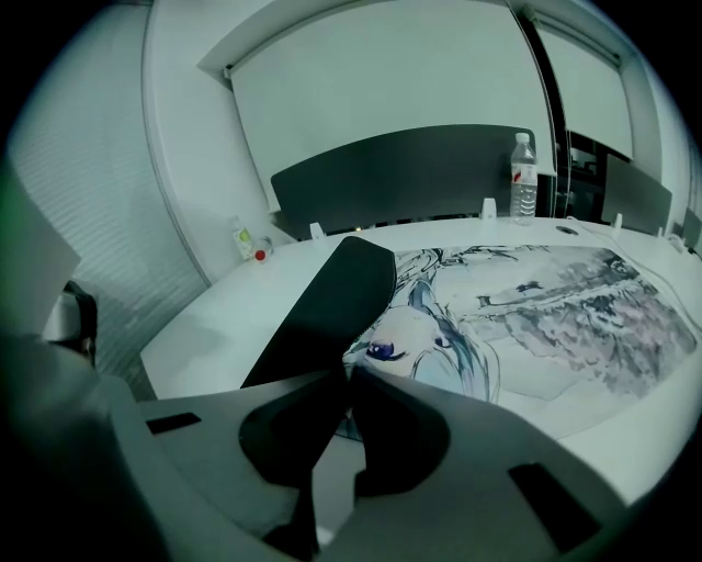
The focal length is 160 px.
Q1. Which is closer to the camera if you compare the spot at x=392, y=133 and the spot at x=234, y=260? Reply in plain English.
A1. Between the spot at x=234, y=260 and the spot at x=392, y=133, the nearer to the camera turns out to be the spot at x=392, y=133.

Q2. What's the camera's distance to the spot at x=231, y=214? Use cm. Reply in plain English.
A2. In this image, the depth of the spot at x=231, y=214 is roughly 57.5 cm.

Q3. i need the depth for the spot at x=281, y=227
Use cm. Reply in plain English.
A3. The distance from the camera to the spot at x=281, y=227 is 87.3 cm.

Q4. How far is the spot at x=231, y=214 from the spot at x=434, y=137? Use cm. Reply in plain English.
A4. The actual distance between the spot at x=231, y=214 and the spot at x=434, y=137 is close to 75.3 cm.

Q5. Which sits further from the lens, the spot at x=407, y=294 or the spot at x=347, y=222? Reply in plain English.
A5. Between the spot at x=347, y=222 and the spot at x=407, y=294, the object deeper in the scene is the spot at x=347, y=222.

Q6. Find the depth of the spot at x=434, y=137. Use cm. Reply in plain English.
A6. Along the camera's viewing axis, the spot at x=434, y=137 is 30.2 cm out.

